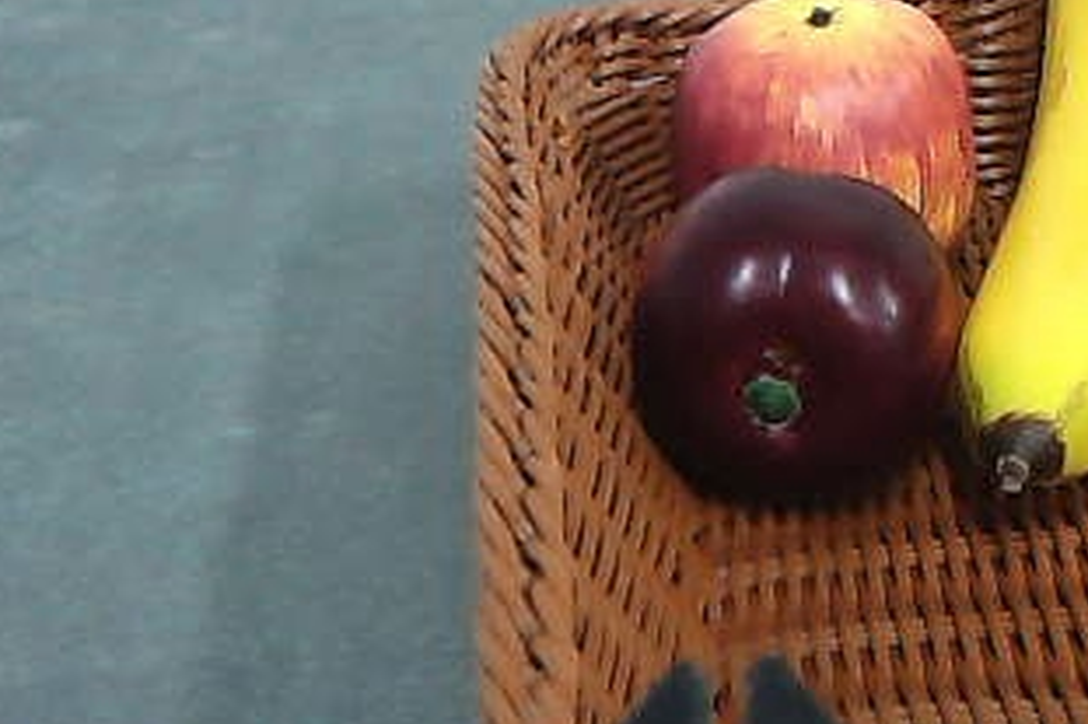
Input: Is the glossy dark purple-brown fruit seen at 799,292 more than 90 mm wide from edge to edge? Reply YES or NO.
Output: NO
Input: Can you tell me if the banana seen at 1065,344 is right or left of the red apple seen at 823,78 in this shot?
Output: right
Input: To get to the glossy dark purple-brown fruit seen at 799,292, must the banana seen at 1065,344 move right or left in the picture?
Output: left
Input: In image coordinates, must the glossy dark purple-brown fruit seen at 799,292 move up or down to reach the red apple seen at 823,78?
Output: up
